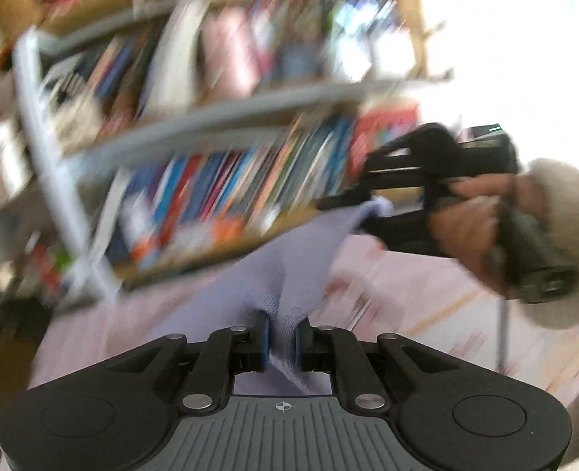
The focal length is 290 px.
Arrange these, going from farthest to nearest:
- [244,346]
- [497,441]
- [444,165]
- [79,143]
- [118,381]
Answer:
[79,143] → [444,165] → [244,346] → [118,381] → [497,441]

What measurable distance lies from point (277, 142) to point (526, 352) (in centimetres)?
61.2

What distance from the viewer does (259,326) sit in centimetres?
10.5

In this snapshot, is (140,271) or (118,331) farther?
(140,271)

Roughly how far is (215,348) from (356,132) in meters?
0.680

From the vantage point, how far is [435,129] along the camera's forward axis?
0.185 m

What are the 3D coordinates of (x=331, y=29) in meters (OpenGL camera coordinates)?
(0.089, 0.430, -0.500)

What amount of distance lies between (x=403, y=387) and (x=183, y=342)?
0.067 meters

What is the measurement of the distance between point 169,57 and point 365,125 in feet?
1.590

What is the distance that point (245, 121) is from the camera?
696 mm

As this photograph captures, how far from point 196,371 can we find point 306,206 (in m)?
0.645

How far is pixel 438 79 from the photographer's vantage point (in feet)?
1.932

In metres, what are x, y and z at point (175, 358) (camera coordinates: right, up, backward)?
(-0.034, -0.036, -0.077)

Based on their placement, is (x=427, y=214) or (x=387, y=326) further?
(x=387, y=326)

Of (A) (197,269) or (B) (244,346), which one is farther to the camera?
(A) (197,269)

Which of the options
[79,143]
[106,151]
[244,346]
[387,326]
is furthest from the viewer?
[106,151]

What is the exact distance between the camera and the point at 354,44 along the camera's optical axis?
51.9cm

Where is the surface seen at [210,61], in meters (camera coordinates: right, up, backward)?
(-0.143, 0.322, -0.461)

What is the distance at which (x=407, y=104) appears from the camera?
69.2cm

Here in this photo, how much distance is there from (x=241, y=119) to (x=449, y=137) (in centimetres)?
60.9

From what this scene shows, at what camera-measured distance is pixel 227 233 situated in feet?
2.008

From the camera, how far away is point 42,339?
45.2 centimetres

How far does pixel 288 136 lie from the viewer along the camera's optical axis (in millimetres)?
641
